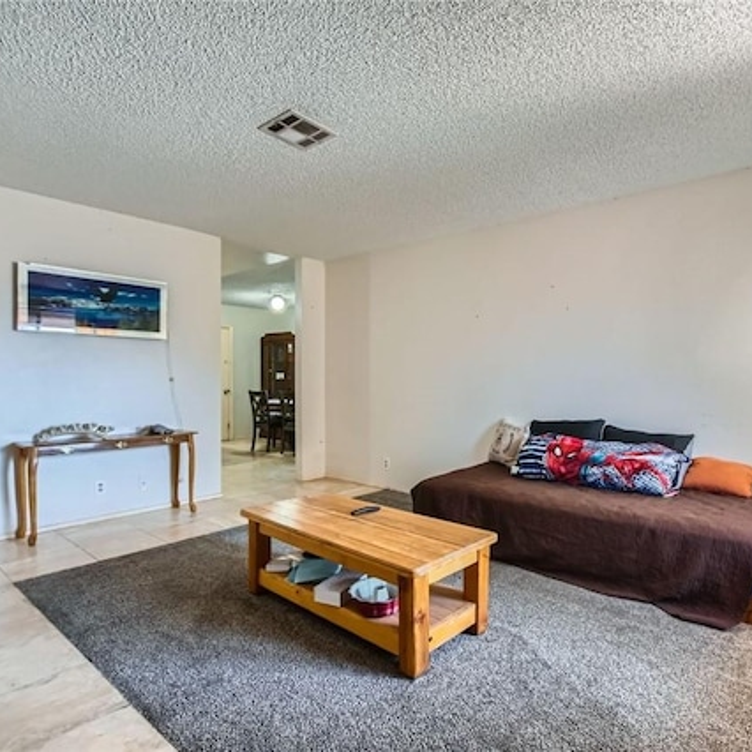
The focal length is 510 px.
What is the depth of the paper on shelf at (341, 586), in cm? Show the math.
Edge pixels: (314, 601), (362, 574)
Real size ≈ 25.4 cm
Apparent size = √((362 − 314)² + (601 − 574)²) = 55 px
Depth = focal length × real size / apparent size = 510 × 25.4 / 55 = 235.5 cm
